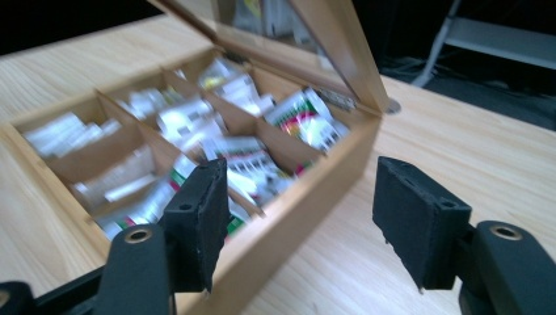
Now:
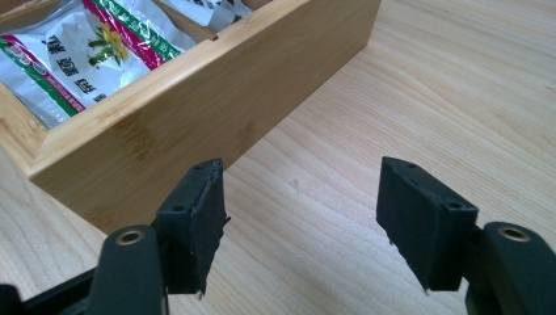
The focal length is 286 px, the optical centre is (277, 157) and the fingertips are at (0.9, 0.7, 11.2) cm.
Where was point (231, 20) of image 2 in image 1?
[270, 195]
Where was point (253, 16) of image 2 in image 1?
[286, 192]
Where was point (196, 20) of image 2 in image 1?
[245, 196]
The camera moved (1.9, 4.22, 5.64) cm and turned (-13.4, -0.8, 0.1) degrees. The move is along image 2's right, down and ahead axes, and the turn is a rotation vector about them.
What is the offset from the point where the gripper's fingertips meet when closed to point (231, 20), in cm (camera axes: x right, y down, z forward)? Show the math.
Match in image 1: (270, 195)
Lens distortion: small
With the camera's turn undone = (270, 195) rotated by (13.4, 0.8, -0.1) degrees = (274, 128)
Disparity in y = 128 - 20 = 108 px
Pixels from centre = 128 - 157 = -29 px
Depth = (focal length × move down - pixels from centre × move ahead) / disparity = (286 × 4.22 - (-29) × 5.64) / 108 = (1206.92 - (-163.56)) / 108 = 1370.48 / 108 = 12.7 cm
Right of the camera = (x - centre x) × depth / focal length = (231 - 277) × 12.7 / 286 = -2.0 cm
Down from the camera = (y - centre y) × depth / focal length = (20 - 157) × 12.7 / 286 = -6.1 cm
Offset = (right, down, depth) - fingertips = (-2.0, -6.1, 12.7) - (0.9, 0.7, 11.2) = (-2.9, -6.8, 1.5) cm
Between the fingers? no
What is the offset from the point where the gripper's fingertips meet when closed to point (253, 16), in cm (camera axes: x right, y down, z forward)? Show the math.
Match in image 1: (286, 192)
Lens distortion: small
With the camera's turn undone = (286, 192) rotated by (13.4, 0.8, -0.1) degrees = (290, 125)
Disparity in y = 125 - 16 = 109 px
Pixels from centre = 125 - 157 = -32 px
Depth = (focal length × move down - pixels from centre × move ahead) / disparity = (286 × 4.22 - (-32) × 5.64) / 109 = (1206.92 - (-180.48)) / 109 = 1387.4 / 109 = 12.7 cm
Right of the camera = (x - centre x) × depth / focal length = (253 - 277) × 12.7 / 286 = -1.1 cm
Down from the camera = (y - centre y) × depth / focal length = (16 - 157) × 12.7 / 286 = -6.3 cm
Offset = (right, down, depth) - fingertips = (-1.1, -6.3, 12.7) - (0.9, 0.7, 11.2) = (-2.0, -7.0, 1.5) cm
Between the fingers? no
